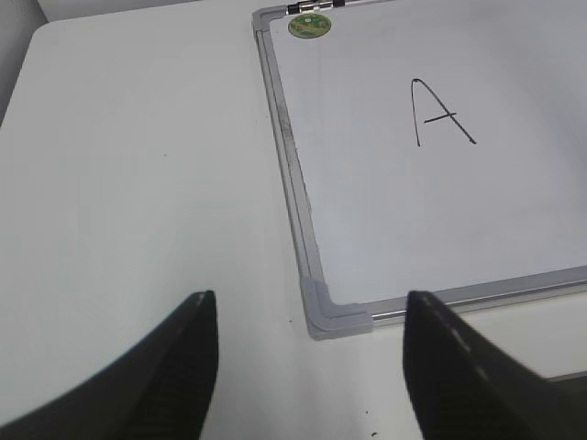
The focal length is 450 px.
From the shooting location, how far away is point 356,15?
1.944 ft

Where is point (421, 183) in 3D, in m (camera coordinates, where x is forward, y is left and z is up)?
(0.418, -0.118, 0.020)

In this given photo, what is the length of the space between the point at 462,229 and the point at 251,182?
19.7 centimetres

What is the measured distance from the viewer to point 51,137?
50.3cm

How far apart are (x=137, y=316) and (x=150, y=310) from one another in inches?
0.45

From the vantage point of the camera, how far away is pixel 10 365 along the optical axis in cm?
34.9

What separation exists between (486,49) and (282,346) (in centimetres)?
41.4

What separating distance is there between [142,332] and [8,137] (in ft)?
1.006

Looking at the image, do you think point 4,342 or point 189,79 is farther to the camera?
point 189,79

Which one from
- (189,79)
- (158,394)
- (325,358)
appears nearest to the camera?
(158,394)

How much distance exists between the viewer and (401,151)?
0.444 metres

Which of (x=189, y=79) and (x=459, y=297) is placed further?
(x=189, y=79)

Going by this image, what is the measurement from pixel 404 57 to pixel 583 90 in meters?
0.190

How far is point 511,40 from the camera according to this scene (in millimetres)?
533

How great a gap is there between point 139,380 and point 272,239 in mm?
320

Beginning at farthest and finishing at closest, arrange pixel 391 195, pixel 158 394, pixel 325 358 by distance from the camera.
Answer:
pixel 391 195 > pixel 325 358 > pixel 158 394

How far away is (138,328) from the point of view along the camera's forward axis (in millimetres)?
359

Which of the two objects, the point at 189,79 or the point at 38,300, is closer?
the point at 38,300

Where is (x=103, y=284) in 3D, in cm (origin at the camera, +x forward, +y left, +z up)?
(38.5, 16.1, -6.8)

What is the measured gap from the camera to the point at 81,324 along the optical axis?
365 millimetres

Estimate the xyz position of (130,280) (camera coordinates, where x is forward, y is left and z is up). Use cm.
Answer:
(38.5, 13.8, -6.5)

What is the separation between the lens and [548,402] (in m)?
0.069

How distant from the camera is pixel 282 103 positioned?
50.1 cm
